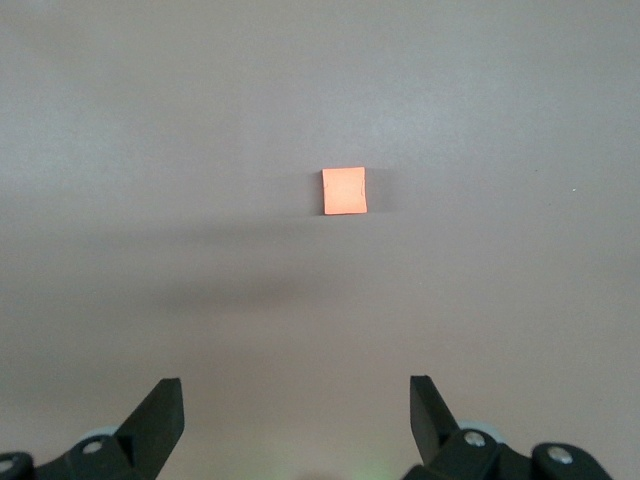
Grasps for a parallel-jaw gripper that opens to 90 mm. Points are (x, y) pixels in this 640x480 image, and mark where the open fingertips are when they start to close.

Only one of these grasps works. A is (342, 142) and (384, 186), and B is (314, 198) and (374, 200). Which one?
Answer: B

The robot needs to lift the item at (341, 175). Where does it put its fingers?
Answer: [[317, 191], [370, 189]]

